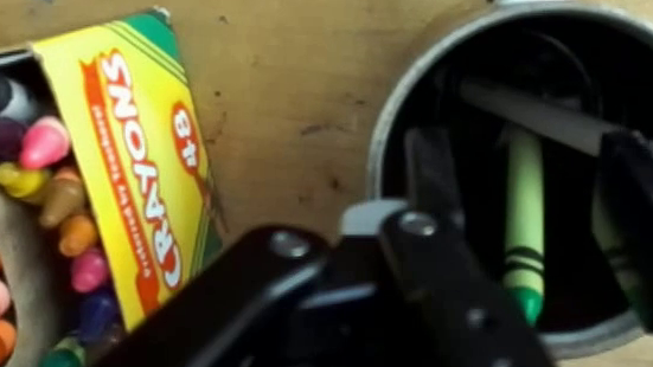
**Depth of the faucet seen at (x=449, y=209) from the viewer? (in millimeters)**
I can't find the faucet in this picture.

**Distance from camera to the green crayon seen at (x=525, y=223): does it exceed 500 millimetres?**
No

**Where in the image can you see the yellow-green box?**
(x=129, y=174)

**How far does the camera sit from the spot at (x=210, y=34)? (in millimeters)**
258 millimetres

